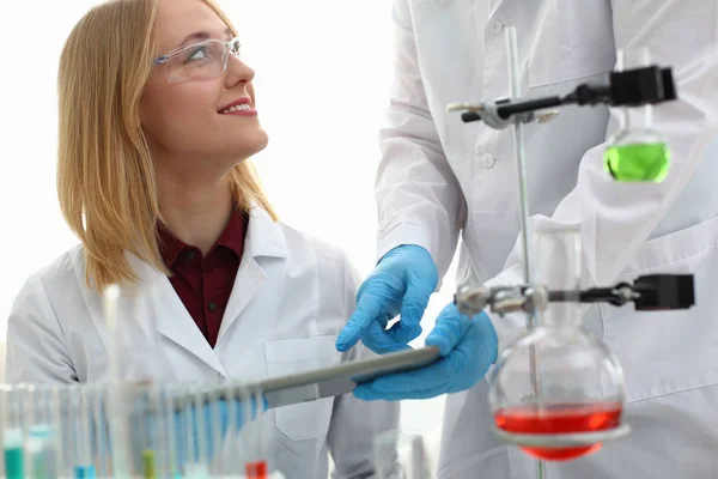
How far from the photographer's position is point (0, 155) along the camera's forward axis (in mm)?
3277

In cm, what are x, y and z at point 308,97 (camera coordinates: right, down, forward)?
(-18, -51, 341)

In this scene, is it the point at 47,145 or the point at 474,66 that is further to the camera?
the point at 47,145

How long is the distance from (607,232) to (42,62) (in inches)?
98.5

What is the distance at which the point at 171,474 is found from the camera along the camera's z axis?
1.02 meters

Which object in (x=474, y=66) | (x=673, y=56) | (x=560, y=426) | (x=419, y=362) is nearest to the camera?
(x=560, y=426)

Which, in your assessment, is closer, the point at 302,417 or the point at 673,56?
the point at 673,56

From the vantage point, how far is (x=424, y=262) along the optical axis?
1703 millimetres

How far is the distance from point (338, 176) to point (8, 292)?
121cm

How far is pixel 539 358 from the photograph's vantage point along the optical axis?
1.02 meters

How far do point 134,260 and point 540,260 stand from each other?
1093mm

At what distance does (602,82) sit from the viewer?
101cm

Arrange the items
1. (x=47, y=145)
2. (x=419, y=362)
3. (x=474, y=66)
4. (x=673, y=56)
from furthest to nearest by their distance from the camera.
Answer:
(x=47, y=145) > (x=474, y=66) > (x=673, y=56) > (x=419, y=362)

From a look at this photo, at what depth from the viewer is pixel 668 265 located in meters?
1.58

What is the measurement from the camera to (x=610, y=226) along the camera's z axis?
1.39 metres

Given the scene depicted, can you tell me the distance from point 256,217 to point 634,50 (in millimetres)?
1190

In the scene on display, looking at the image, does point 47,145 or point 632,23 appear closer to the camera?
point 632,23

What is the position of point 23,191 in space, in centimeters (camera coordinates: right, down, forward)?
(-116, -17, 330)

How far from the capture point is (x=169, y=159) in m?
2.04

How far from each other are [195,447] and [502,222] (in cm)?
84

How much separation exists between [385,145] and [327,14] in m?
1.53

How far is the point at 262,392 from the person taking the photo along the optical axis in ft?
3.76

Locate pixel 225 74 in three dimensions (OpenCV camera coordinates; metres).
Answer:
(-0.27, -0.34, 1.95)
